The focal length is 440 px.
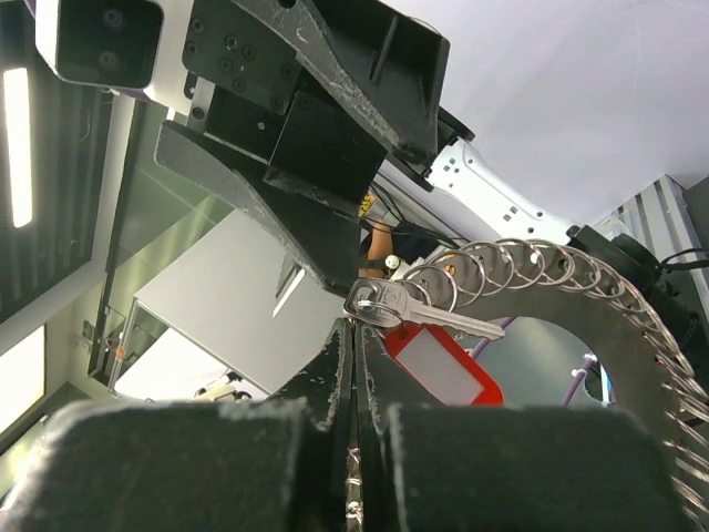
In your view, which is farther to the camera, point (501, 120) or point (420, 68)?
point (501, 120)

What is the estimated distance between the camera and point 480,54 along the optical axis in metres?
0.618

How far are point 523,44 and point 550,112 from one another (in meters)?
0.103

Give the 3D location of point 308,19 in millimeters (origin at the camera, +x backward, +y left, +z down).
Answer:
(-145, 17, -84)

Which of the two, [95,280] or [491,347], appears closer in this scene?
[491,347]

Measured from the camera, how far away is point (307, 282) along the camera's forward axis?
102.32 inches

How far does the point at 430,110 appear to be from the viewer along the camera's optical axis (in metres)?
0.144

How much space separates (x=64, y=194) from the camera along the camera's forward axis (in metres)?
3.016

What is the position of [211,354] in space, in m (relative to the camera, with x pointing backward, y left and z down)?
(-2.112, 0.721, 0.407)

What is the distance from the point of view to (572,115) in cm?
62.1

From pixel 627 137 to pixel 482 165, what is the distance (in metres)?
0.283

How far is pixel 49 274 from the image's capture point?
355.6 cm

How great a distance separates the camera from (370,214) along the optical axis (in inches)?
32.11

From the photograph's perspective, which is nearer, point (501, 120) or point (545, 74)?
point (545, 74)

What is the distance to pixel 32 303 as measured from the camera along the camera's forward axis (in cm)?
360.5

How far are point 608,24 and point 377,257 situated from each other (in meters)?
0.974

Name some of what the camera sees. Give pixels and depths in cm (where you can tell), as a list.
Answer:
- silver key (412,310): 13.6 cm
- red tag (445,367)

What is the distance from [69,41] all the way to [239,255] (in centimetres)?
237.6
